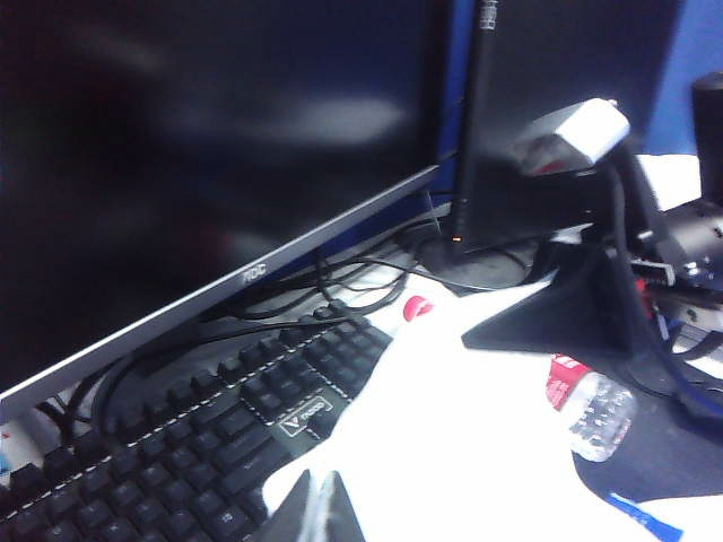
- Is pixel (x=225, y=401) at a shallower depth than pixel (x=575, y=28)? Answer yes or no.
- yes
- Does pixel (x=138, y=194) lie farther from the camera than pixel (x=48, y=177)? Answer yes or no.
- yes
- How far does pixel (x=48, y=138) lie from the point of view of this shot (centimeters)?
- 23cm
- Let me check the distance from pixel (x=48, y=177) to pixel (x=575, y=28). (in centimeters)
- 54cm
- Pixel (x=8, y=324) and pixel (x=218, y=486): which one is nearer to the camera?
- pixel (x=8, y=324)
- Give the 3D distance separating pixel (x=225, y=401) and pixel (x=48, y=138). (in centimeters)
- 22cm
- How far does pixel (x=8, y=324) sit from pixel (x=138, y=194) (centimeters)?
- 9cm
